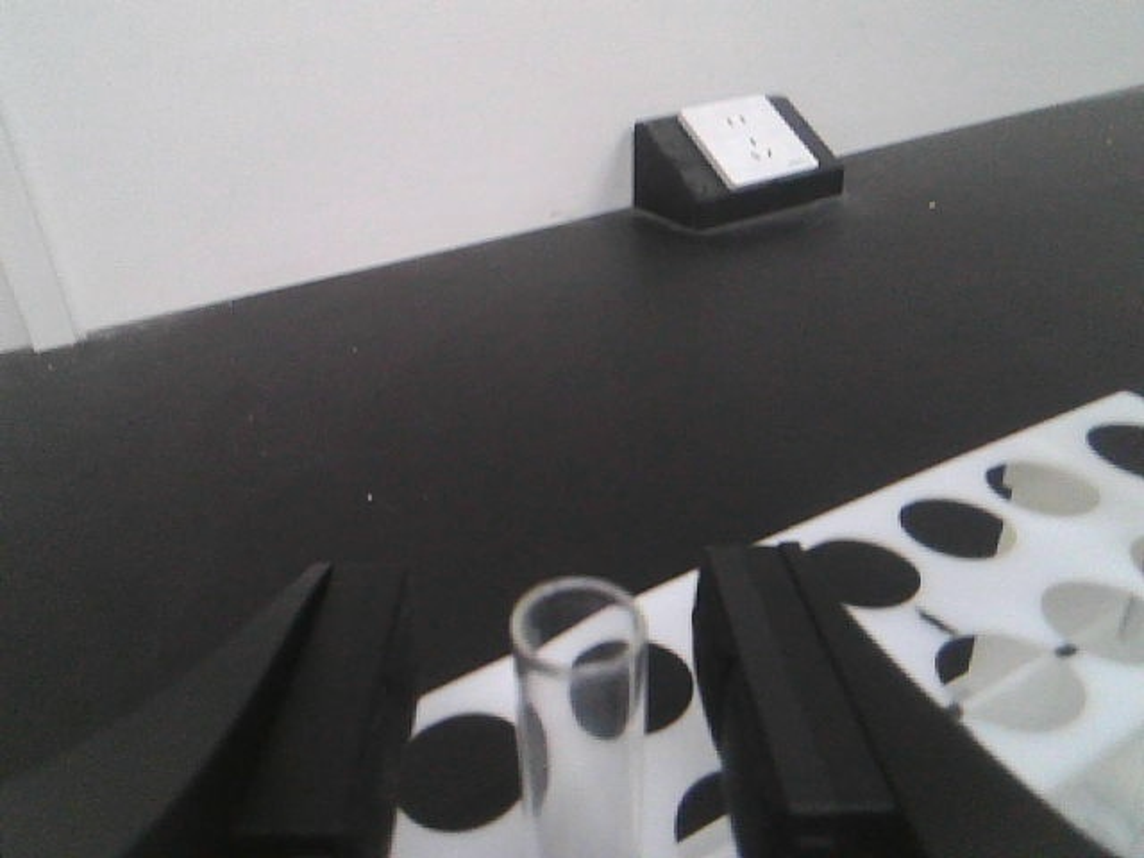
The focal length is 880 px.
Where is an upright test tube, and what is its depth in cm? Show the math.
Position in the image: (576, 724)
Endpoints: (517, 716), (646, 716)
Span in the image = 646 - 517 = 129 px
True span ≈ 1.5 cm
Depth = focal length * true span / span in the image = 880 * 1.5 / 129 = 10.2 cm
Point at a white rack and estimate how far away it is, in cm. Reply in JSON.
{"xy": [1028, 560], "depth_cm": 18.3}
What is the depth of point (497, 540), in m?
0.351
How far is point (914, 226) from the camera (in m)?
0.649
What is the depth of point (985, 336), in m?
0.488
